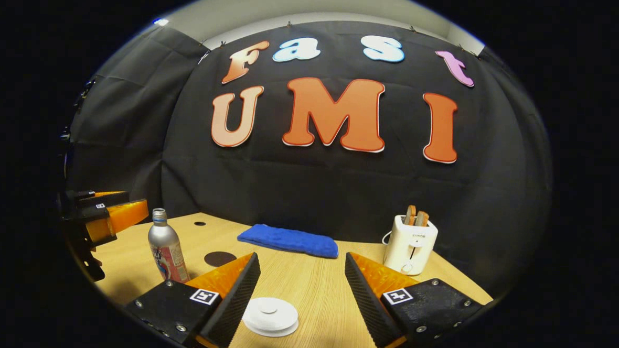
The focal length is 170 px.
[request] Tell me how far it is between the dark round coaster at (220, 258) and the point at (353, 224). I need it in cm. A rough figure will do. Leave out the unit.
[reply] 49
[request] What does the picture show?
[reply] A fisheye view of a wooden table with a metallic bottle, a folded blue cloth, a white round object and a white toaster, with gripper jaws in front and colourful letters on a black backdrop.
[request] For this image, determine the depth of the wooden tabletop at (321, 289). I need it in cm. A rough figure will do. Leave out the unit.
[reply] 31
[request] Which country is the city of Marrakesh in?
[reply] Marrakesh is in Morocco.
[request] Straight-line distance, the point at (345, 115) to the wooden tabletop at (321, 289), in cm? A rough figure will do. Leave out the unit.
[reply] 62
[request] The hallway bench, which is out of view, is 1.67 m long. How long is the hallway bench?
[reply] The hallway bench is 1.67 m long.
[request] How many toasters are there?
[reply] There is one toaster.
